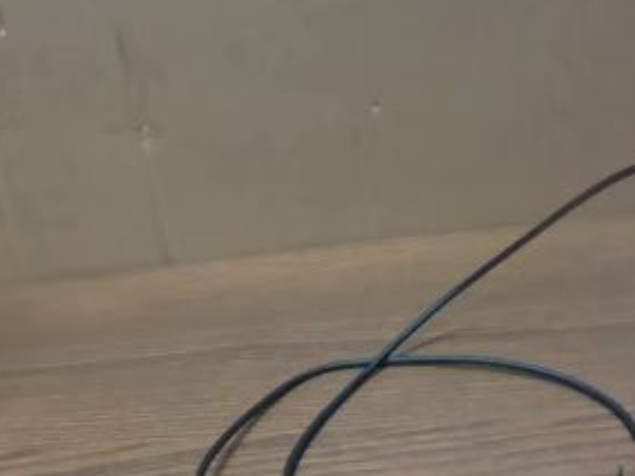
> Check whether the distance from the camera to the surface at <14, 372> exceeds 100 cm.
No
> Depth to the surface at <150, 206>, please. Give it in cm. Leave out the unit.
63.5
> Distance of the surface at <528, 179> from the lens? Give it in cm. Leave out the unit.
61.5
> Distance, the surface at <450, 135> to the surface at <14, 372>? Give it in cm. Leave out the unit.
38.6
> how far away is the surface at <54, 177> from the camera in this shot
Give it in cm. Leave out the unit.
62.8
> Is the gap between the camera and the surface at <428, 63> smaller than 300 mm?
No
